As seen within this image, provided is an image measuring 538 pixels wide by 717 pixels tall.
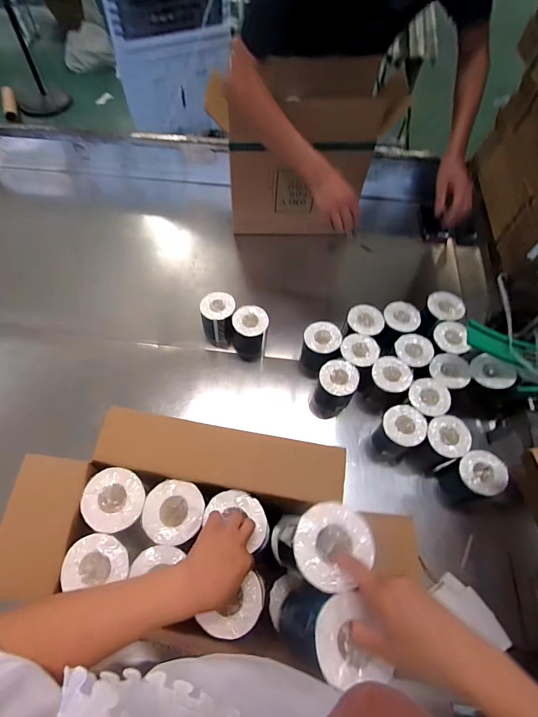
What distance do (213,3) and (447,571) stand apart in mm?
2554

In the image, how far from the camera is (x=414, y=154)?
3.905 ft

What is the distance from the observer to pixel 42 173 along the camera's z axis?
1.328 m

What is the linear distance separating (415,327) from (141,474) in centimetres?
74.7

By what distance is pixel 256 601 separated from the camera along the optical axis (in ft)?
1.606

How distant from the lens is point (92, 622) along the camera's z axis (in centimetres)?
34.5

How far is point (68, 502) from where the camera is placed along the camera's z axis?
518mm

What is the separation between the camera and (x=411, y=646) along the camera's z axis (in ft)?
1.109

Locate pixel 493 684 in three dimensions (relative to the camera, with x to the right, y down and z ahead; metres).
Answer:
(0.184, 0.272, 0.312)

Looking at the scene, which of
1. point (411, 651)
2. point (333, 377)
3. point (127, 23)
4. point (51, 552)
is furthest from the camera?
point (127, 23)

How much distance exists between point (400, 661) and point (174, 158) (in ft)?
4.752

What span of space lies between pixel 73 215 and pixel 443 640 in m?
1.594

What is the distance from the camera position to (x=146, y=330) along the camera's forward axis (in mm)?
1073

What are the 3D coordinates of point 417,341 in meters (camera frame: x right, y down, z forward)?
(0.362, -0.036, 0.963)

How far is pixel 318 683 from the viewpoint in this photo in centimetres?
35.6

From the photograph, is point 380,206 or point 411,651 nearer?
point 411,651

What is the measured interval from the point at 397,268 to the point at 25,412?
147.1cm

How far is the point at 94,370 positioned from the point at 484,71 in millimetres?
1169

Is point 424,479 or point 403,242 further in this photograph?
point 403,242

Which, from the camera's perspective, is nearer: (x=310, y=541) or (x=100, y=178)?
(x=310, y=541)

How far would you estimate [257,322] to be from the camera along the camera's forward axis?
3.176ft

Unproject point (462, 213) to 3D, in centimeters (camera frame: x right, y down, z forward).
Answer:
(42.8, -32.2, 89.7)

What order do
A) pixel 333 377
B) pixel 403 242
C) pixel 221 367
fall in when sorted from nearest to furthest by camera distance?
pixel 333 377
pixel 221 367
pixel 403 242
